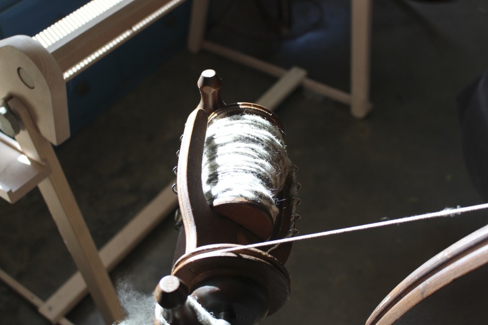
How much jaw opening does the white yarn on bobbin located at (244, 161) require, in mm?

75 mm

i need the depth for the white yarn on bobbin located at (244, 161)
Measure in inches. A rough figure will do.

27 in

